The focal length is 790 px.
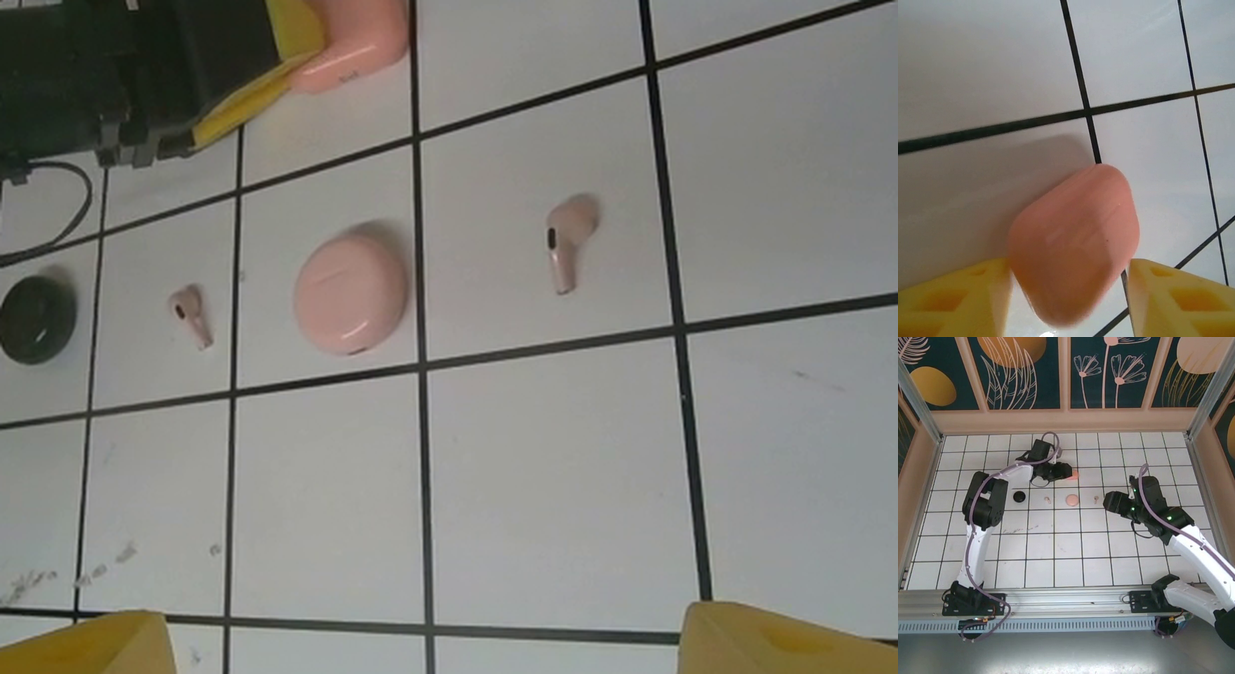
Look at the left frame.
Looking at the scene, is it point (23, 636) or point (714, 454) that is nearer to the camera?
point (714, 454)

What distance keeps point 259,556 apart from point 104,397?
0.435 feet

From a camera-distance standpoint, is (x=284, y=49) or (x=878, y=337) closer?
(x=878, y=337)

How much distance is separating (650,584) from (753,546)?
34 millimetres

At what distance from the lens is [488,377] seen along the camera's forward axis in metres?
0.30

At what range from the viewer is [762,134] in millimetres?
275

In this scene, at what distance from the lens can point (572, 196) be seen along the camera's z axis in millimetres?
302

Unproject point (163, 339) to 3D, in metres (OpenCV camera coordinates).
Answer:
(-0.143, 0.001, 0.388)

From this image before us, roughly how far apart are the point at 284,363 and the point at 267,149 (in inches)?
4.27

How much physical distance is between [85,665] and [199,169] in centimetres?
36.1

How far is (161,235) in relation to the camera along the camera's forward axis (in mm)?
405

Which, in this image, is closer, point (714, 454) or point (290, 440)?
point (714, 454)

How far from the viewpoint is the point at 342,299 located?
0.32 m

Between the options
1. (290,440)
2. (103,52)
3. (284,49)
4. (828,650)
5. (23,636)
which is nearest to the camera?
(828,650)

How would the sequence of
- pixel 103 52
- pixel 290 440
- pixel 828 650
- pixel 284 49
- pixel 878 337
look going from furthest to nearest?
pixel 290 440 → pixel 284 49 → pixel 103 52 → pixel 878 337 → pixel 828 650

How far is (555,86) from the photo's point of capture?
1.035 ft

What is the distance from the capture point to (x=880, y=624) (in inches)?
9.02

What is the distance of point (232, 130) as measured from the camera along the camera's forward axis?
0.40 meters

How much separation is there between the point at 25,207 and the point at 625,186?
36.7 cm

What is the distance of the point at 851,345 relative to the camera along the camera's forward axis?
0.815ft

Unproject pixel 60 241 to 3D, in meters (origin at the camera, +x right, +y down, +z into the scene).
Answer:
(-0.223, -0.055, 0.444)

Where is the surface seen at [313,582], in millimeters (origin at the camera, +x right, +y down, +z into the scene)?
(-56, 100, 319)

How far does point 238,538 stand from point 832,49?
0.29 metres
